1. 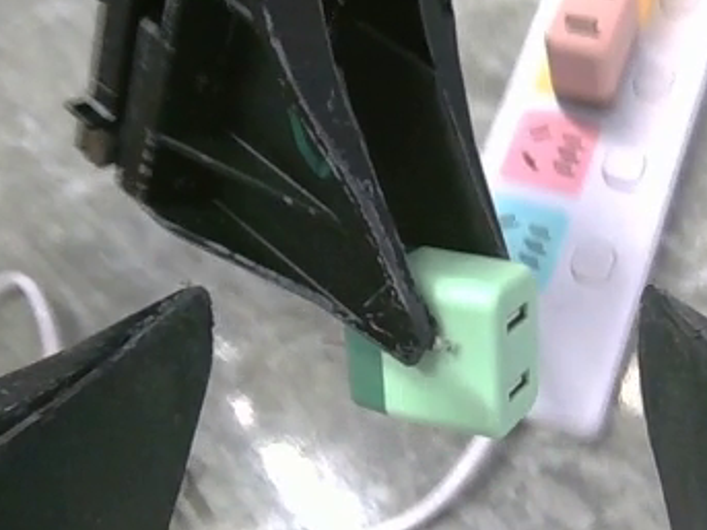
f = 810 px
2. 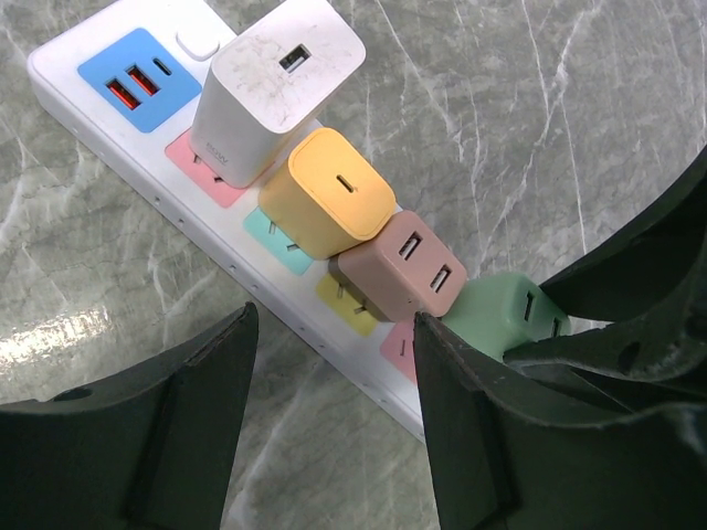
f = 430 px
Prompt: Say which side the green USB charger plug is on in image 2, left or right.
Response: right

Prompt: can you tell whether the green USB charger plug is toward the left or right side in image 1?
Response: right

